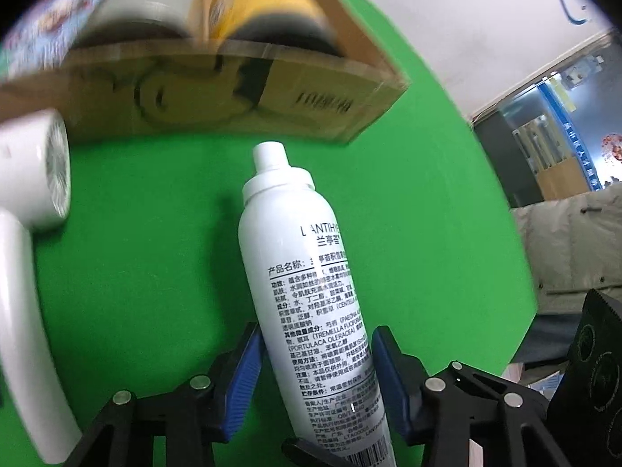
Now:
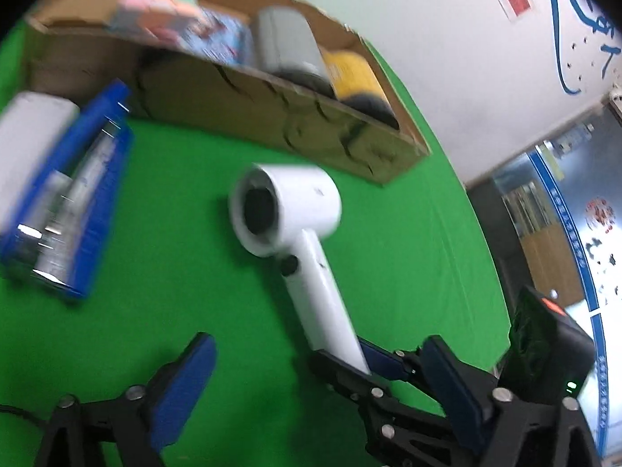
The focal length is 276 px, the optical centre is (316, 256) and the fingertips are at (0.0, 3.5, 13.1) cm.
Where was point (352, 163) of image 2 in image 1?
[276, 122]
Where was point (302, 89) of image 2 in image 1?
[125, 48]
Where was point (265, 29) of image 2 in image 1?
out of view
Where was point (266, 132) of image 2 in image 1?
[124, 122]
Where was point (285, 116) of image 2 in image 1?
[131, 91]
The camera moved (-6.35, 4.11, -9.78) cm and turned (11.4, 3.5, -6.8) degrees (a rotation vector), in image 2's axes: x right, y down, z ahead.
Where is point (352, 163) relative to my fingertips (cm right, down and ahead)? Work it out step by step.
Match in image 1: (276, 122)
Lens distortion: noticeable, but triangulation still works here
Without the rotation = (276, 122) rotated by (-11.4, -3.5, 6.8) degrees = (274, 179)
Shift in x = 274 - 352 = -78 px
Pixels from centre = 274 - 316 = -42 px
Depth = (focal length * move right - pixels from centre * move ahead) / shift = (276 * (-6.35) - (-42) * (-9.78)) / (-78) = (-1752.6 - 410.76) / (-78) = -2163.36 / (-78) = 27.7 cm
Right of the camera ~ 3.7 cm
Down from the camera ~ -9.8 cm
From the fingertips = (right, down, depth) - fingertips = (3.7, -9.8, 27.7) - (0.0, 3.5, 13.1) = (3.7, -13.3, 14.6) cm
Would closing now pinch that exact spot? no
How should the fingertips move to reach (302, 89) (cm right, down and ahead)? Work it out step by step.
Match in image 1: (125, 48)
Lens distortion: too large to triangulate
Estimated depth ~ 17.5 cm
Right of the camera ~ -1.0 cm
Down from the camera ~ -12.2 cm
From the fingertips = (right, down, depth) - fingertips = (-1.0, -12.2, 17.5) - (0.0, 3.5, 13.1) = (-1.0, -15.7, 4.4) cm
Would closing now pinch that exact spot? no
